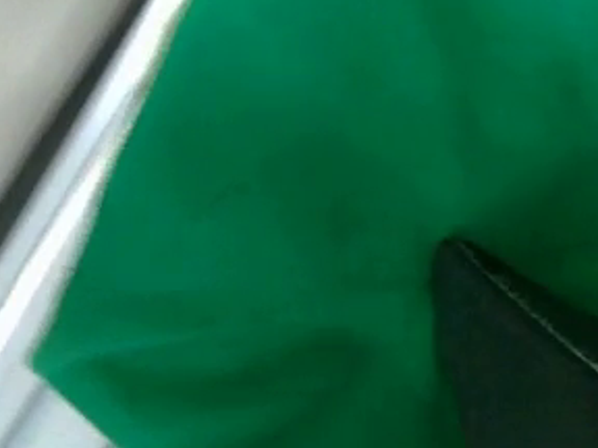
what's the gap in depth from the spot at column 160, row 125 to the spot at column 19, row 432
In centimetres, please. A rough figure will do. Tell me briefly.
12 centimeters, approximately.
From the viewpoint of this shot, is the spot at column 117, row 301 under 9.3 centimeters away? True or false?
False
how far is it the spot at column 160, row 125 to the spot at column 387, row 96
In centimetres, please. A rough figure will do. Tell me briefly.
That's roughly 4 centimeters.
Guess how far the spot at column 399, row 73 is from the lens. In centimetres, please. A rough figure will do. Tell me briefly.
The camera is 14 centimeters from the spot at column 399, row 73.
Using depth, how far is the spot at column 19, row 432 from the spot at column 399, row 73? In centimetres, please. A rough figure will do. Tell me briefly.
approx 19 centimeters
